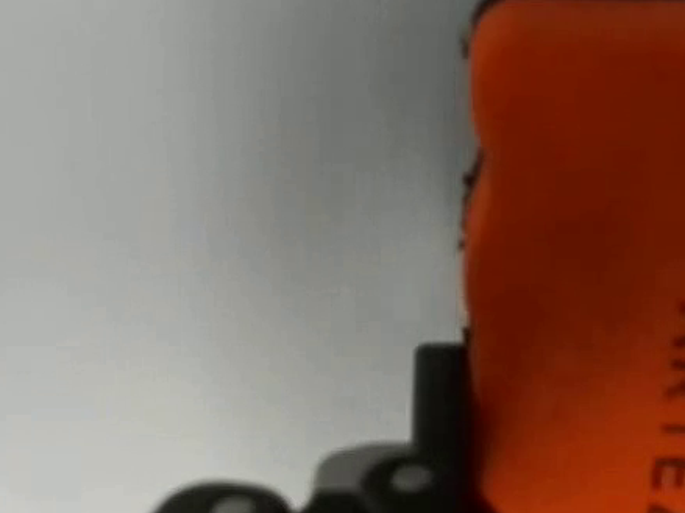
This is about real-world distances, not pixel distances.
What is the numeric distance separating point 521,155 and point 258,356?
0.075 metres

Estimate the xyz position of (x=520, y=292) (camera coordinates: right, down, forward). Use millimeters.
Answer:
(22, 4, 138)

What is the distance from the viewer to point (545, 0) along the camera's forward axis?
0.131 m

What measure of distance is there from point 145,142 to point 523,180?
0.054 meters

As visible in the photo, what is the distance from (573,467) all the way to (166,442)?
0.070 meters

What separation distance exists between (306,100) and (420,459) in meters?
0.068

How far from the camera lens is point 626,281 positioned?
13.6cm

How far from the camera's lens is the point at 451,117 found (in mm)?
202

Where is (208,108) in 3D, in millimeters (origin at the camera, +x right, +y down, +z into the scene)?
(-18, -21, 162)

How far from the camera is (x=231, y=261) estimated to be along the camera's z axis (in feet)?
0.588

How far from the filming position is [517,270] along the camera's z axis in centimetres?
13.7

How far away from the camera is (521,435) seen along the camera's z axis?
5.67 inches

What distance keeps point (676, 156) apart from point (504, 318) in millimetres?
28

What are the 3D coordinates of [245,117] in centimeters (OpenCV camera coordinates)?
(-1.4, -2.0, 16.8)

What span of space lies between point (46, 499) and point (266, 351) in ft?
0.139

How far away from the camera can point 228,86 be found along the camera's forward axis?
0.535 feet

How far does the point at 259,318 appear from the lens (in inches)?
7.43

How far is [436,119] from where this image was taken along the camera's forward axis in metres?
0.200
